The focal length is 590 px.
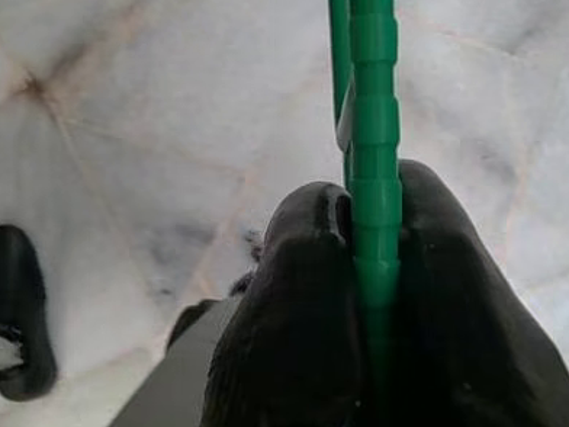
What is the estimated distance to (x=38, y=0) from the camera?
648 mm

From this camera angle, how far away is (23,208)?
0.653m

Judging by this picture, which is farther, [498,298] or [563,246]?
[563,246]

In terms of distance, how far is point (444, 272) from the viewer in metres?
0.065

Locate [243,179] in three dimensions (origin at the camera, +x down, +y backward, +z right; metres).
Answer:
(-0.038, -0.650, -0.046)

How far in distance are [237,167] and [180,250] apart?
0.364 ft

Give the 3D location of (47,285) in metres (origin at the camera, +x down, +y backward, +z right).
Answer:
(0.080, -0.655, -0.266)

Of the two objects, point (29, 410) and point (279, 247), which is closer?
point (279, 247)

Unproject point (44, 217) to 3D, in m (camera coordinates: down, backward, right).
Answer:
(0.004, -0.653, -0.269)

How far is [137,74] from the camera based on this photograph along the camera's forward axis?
25.55 inches

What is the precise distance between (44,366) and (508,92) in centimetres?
59.4

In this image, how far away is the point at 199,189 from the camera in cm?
65.0

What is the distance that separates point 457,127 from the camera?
2.137 ft

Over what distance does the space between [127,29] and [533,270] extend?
20.62 inches

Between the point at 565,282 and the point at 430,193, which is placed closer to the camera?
the point at 430,193

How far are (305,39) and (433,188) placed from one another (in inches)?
23.48

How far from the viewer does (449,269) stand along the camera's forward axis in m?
0.065

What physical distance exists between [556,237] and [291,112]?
324 millimetres

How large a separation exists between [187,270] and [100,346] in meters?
0.130

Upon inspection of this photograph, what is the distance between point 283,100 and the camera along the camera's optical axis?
2.129 feet

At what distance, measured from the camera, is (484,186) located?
2.141 feet
